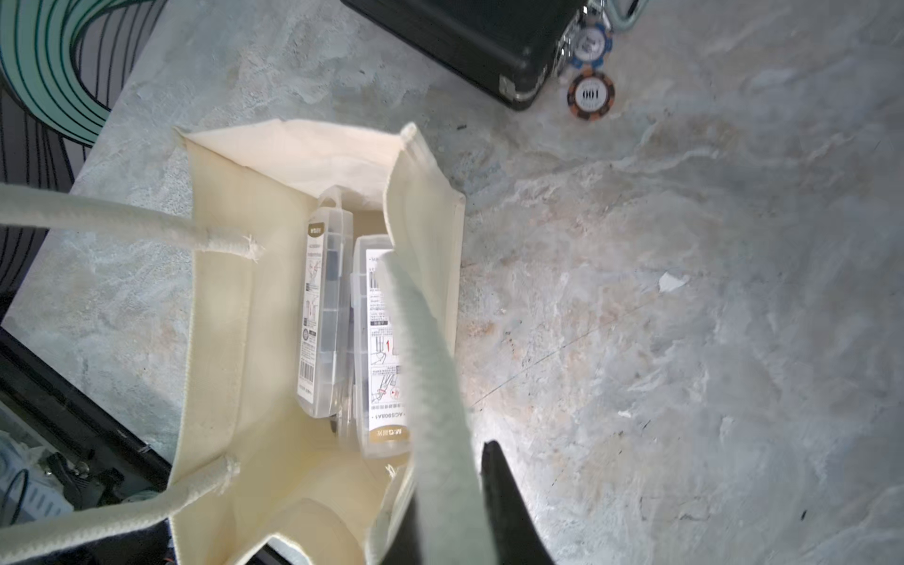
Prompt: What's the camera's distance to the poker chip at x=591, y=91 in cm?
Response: 28.7

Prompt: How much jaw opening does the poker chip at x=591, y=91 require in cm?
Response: 4.4

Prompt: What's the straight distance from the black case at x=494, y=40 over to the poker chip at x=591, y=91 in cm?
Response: 10.9

